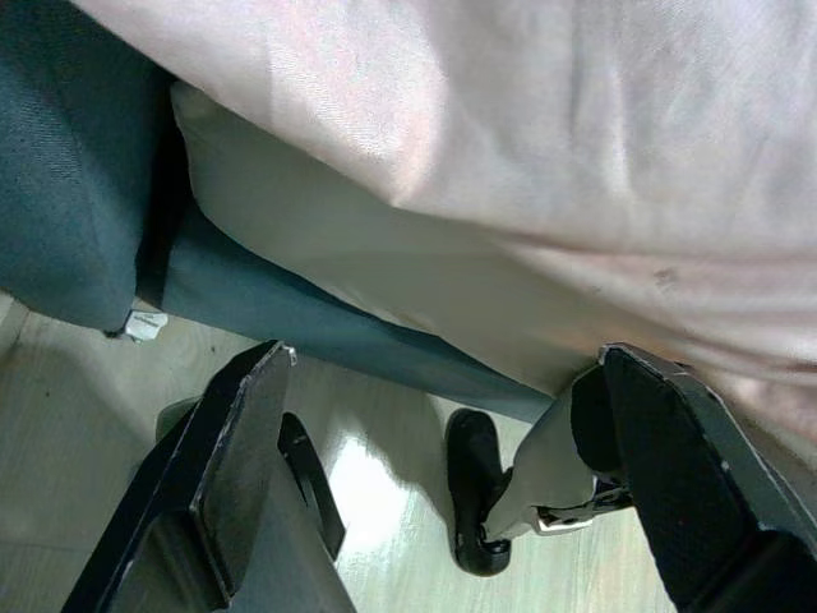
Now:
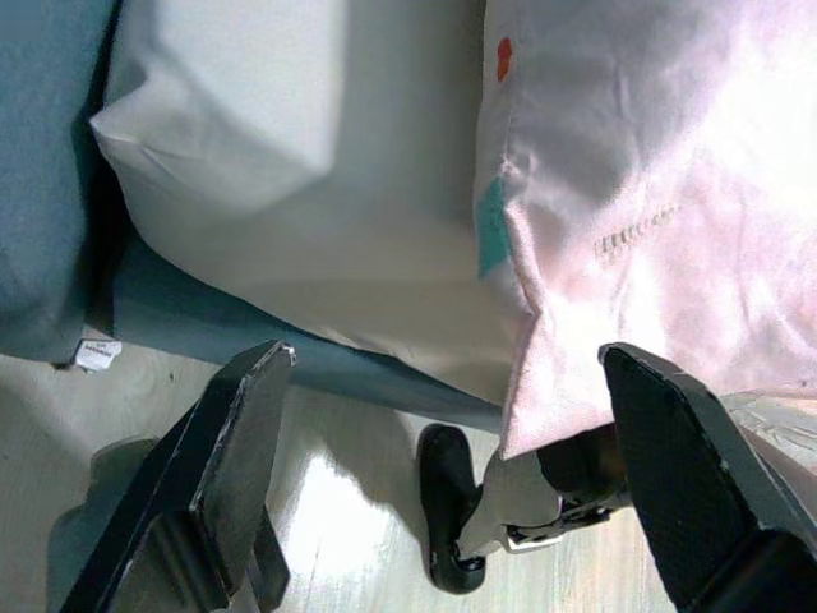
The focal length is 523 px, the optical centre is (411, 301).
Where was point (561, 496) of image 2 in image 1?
[595, 476]
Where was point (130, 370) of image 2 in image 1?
[175, 341]
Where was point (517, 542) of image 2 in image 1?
[548, 523]
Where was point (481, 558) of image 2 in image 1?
[507, 541]
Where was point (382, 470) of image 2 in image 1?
[412, 451]
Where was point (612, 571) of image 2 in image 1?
[636, 566]
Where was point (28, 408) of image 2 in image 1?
[81, 371]
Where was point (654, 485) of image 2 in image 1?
on the gripper
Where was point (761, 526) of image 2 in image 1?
on the gripper
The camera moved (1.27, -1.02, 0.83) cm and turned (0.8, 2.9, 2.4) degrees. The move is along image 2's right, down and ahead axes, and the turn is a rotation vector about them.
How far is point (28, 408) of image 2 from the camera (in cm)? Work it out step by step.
In image 1: (81, 371)
Lens distortion: small
With the camera's turn undone = (81, 371) rotated by (-0.8, -2.9, -2.4) degrees = (46, 396)
Shift in x = 46 − 28 = 18 px
Pixels from centre = 46 − 411 = -365 px
Depth = (focal length × move right − pixels from centre × move ahead) / shift = (523 × 1.27 − (-365) × 0.83) / 18 = (664.21 − (-302.95)) / 18 = 967.16 / 18 = 53.7 cm
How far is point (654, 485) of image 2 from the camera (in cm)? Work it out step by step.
In image 1: it moves with the camera, so can't triangulate
Depth by eye ≈ 8.9 cm
